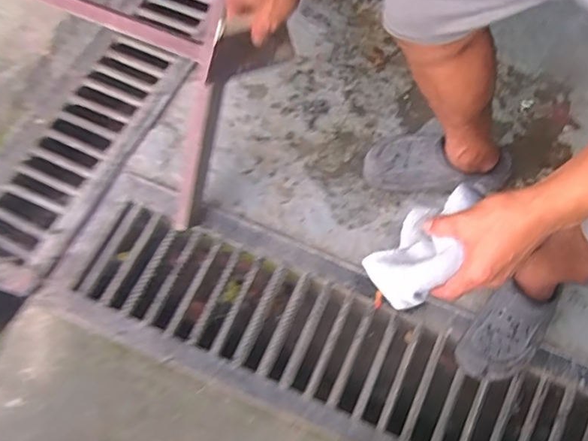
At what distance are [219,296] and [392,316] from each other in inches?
13.33

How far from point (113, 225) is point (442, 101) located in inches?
27.01

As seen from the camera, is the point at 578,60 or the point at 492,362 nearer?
the point at 492,362

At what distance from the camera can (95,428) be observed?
0.89 metres

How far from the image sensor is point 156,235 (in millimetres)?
1059

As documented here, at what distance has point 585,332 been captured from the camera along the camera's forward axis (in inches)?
33.41

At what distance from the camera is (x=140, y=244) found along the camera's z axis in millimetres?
1052

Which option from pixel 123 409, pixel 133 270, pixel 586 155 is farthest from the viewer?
pixel 133 270

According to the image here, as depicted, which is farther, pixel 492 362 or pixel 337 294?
pixel 337 294

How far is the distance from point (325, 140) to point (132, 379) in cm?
62.0

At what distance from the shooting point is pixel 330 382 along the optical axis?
0.88m

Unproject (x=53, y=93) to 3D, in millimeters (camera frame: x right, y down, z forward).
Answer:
(-532, -270, 1256)

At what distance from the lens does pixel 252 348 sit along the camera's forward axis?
927 mm

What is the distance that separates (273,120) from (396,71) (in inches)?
11.68

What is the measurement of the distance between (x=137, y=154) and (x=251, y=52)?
475 mm

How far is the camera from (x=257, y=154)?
1108mm

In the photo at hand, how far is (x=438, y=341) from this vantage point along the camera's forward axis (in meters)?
0.88

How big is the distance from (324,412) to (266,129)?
0.61 m

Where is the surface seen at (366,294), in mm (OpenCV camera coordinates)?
(141, 143, 932)

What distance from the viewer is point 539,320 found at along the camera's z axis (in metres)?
0.82

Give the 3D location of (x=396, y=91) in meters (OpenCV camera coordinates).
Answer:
(0.232, -0.276, 1.144)

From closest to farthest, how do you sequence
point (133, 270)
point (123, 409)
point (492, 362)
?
1. point (492, 362)
2. point (123, 409)
3. point (133, 270)

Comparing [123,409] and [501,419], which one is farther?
[123,409]
